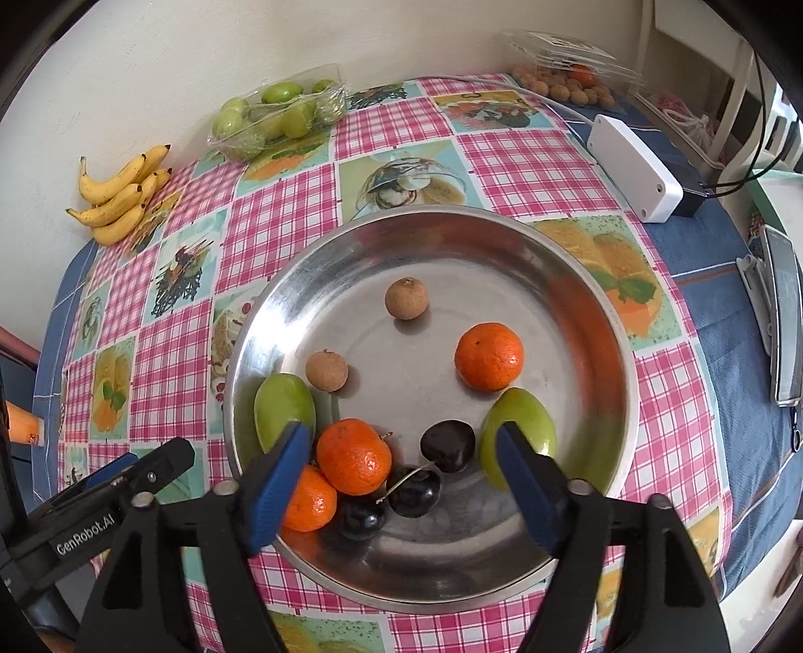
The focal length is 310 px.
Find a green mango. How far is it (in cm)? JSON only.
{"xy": [281, 409], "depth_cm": 15.5}
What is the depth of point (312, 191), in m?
0.257
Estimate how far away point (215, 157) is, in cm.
34.7
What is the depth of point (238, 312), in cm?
22.4
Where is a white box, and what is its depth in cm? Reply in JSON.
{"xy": [635, 168], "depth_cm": 17.5}
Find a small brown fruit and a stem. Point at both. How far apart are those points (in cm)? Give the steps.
Small brown fruit: at (325, 371), depth ~ 17.0 cm
Stem: at (405, 482), depth ~ 14.1 cm
Offset across the image ~ 6.9 cm
Depth offset = 17.0 - 14.1 = 2.9 cm
Distance = sqrt(offset across the image**2 + depth offset**2) = sqrt(6.9**2 + 2.9**2) = 7.5 cm
